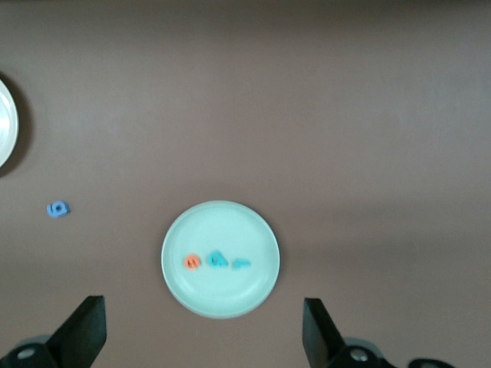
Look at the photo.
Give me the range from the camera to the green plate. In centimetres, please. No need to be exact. around 59cm
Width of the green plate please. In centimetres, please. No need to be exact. around 20cm
